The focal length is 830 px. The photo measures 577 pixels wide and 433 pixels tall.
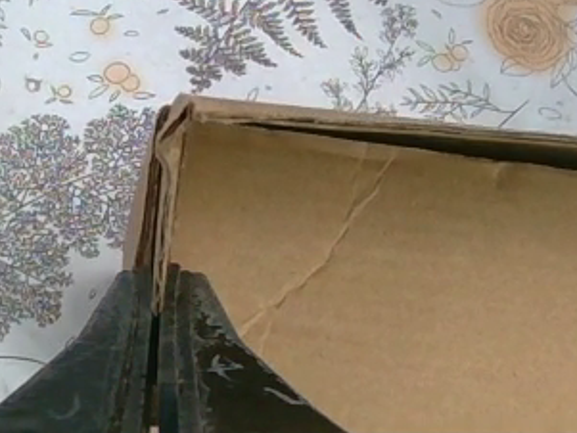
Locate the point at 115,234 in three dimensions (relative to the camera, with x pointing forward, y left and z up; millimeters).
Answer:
(333, 71, -7)

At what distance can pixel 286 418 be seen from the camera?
0.272 feet

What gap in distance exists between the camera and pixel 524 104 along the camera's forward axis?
393mm

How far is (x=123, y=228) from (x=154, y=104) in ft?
0.189

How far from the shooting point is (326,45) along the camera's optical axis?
14.93 inches

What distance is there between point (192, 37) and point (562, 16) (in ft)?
0.592

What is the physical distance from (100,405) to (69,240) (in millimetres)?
255

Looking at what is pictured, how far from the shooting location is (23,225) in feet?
1.068

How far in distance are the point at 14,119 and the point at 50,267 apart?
0.066 metres

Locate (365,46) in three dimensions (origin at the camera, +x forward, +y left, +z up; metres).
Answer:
(0.383, -0.034, 0.078)

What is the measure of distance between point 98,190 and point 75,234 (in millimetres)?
21

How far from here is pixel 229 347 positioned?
10.3cm

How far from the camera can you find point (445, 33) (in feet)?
1.295

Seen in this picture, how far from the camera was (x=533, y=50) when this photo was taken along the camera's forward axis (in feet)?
1.321

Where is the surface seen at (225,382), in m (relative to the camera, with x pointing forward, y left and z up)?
(0.091, 0.007, -0.018)

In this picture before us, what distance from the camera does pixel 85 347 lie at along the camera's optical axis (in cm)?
10.0

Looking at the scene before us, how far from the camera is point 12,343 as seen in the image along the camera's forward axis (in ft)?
1.023
